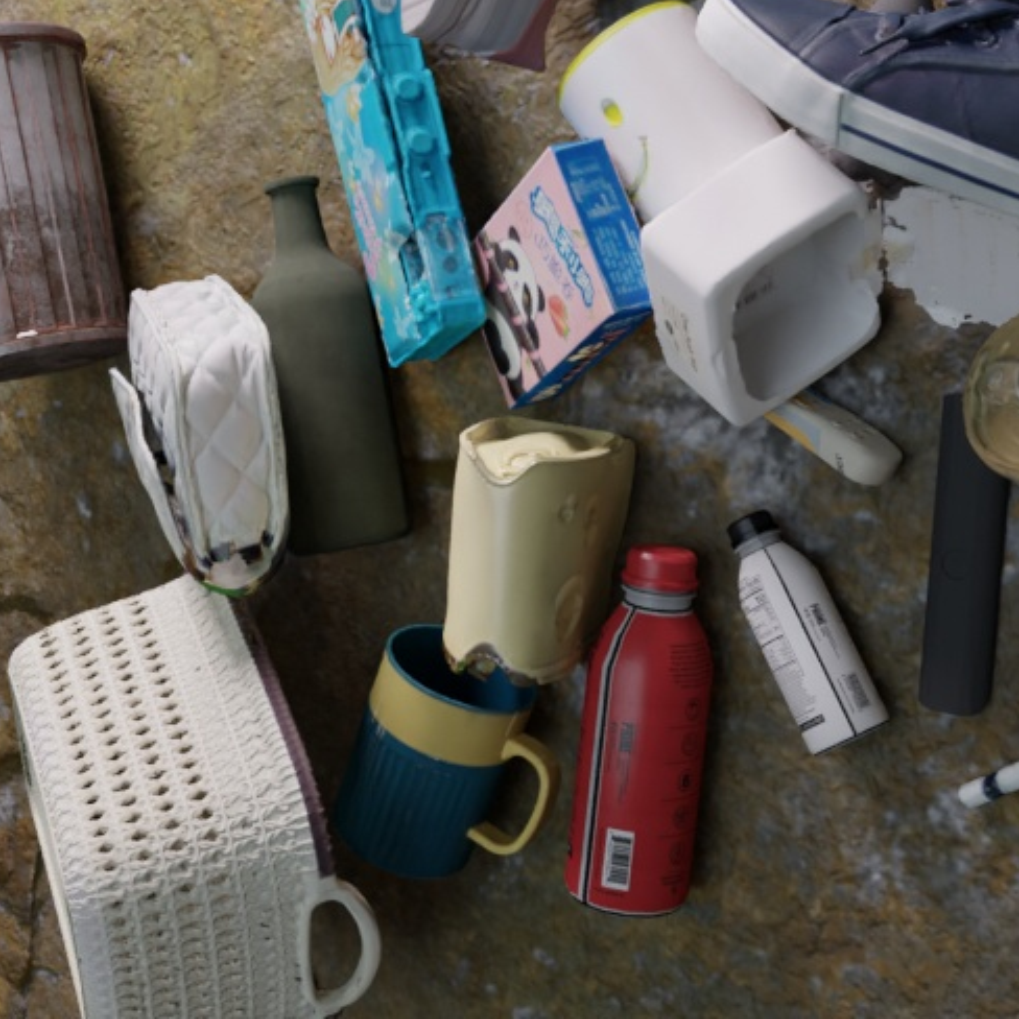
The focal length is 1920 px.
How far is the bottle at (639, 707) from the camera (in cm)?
94.9
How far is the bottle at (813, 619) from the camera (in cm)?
91.4
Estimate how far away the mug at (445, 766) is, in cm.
100.1
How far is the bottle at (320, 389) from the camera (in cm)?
105.9
